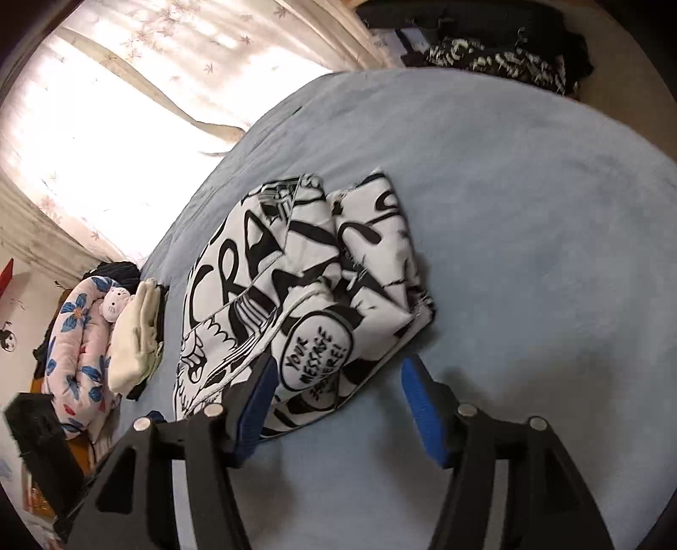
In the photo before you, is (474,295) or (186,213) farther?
(186,213)

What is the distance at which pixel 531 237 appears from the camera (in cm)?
14.7

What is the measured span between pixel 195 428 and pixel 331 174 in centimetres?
37.1

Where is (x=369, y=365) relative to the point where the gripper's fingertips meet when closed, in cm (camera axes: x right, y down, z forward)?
(2.0, 1.4, 4.6)

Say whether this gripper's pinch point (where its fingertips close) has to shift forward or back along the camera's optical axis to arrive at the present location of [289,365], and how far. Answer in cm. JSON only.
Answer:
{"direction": "forward", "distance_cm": 2.2}

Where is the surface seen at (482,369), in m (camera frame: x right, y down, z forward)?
(0.087, 0.046, 0.135)

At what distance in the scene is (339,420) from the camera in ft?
0.602

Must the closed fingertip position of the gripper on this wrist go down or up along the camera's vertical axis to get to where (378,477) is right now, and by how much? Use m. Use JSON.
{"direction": "down", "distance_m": 0.091}

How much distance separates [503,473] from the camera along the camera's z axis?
0.098m

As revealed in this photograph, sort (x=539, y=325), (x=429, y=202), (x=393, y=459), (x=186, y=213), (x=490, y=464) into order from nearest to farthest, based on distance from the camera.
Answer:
(x=490, y=464)
(x=539, y=325)
(x=393, y=459)
(x=429, y=202)
(x=186, y=213)

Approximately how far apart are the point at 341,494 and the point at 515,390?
0.464ft

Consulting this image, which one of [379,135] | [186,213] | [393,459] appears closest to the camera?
[393,459]

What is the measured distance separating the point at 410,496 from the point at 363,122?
1.647 feet

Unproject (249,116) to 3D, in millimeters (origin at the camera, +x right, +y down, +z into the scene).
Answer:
(-421, -819, 956)

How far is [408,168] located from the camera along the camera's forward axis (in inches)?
10.43

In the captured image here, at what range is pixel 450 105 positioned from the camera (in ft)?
0.892

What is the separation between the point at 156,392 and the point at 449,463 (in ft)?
2.056

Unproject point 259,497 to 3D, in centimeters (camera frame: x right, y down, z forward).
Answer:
(-7.8, 20.0, 18.6)

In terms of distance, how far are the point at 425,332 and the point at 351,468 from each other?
0.114 meters

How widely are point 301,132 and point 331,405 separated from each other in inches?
23.34

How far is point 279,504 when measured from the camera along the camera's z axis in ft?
0.562

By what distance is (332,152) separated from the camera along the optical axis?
0.396m

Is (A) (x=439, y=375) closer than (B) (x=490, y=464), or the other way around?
(B) (x=490, y=464)

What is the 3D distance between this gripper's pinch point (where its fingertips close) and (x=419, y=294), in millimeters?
83

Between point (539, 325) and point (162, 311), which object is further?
point (162, 311)

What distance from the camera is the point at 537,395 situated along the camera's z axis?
10.7 cm

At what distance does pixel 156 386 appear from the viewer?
0.470 m
